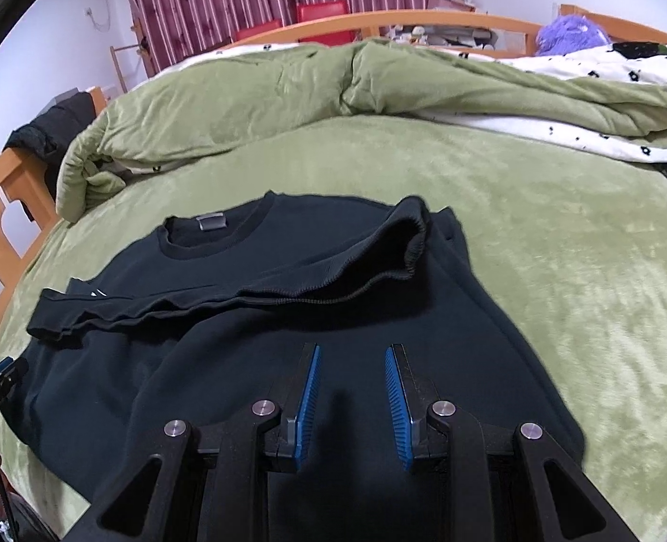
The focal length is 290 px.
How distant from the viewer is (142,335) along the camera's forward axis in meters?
0.20

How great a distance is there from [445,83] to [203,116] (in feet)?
1.74

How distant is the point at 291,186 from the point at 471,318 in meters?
0.30

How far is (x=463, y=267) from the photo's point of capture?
19.5 cm

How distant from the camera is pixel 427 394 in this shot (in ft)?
0.28

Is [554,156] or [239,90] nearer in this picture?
[554,156]

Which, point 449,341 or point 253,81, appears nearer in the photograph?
point 449,341

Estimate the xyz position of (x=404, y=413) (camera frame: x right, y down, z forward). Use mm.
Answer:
(21, 42, 77)

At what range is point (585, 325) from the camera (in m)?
0.16

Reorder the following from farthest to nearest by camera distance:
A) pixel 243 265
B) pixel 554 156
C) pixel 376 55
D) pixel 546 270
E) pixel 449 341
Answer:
1. pixel 376 55
2. pixel 554 156
3. pixel 243 265
4. pixel 546 270
5. pixel 449 341

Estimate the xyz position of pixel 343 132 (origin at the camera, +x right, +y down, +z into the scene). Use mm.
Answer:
(15, -258, 503)

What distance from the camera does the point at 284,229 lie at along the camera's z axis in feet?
1.01

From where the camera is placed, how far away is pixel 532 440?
5.6cm

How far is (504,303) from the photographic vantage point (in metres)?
0.20

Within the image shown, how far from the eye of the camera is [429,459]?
62 mm

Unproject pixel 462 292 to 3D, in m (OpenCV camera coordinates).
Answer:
(0.088, 0.014, 0.188)

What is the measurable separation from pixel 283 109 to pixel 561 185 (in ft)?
1.80

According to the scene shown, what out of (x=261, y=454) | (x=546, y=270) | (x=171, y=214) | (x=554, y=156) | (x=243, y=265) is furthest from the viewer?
(x=171, y=214)

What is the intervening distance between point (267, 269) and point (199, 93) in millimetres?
612

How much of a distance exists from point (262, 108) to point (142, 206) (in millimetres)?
337

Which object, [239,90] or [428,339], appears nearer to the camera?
[428,339]

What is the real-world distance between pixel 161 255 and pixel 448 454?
37.4 cm

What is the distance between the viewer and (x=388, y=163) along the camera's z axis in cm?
38.8
